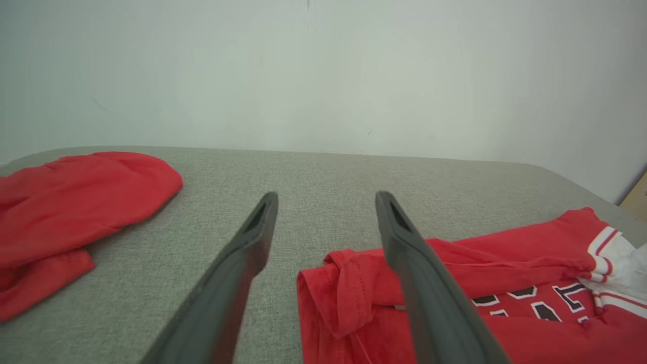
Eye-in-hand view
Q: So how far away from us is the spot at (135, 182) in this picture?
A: 0.232 m.
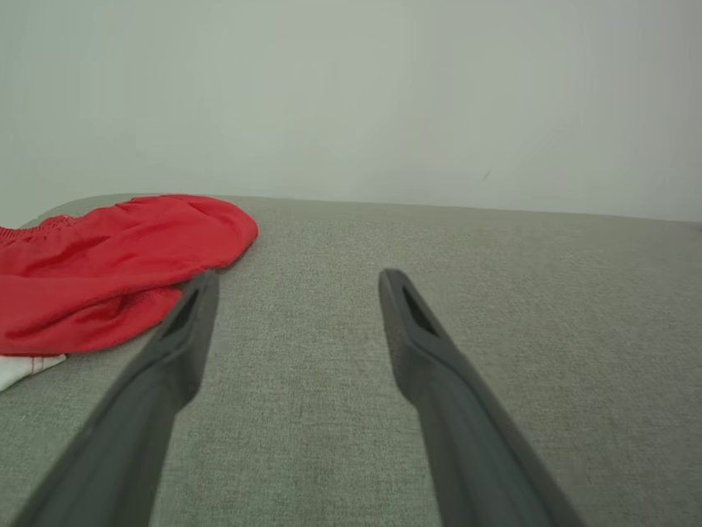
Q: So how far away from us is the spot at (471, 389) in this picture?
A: 0.072 m.
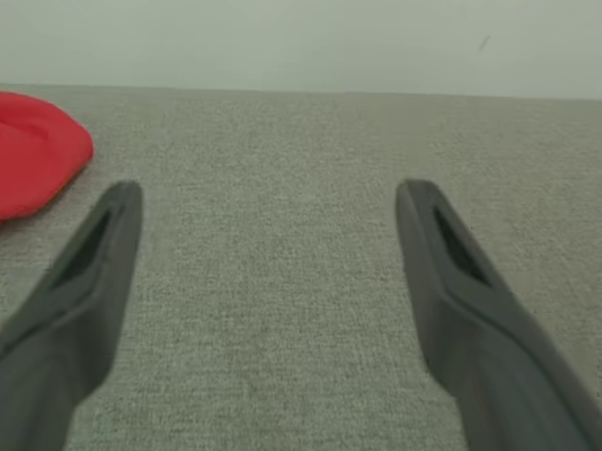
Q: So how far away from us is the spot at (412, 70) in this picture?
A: 0.647 m.
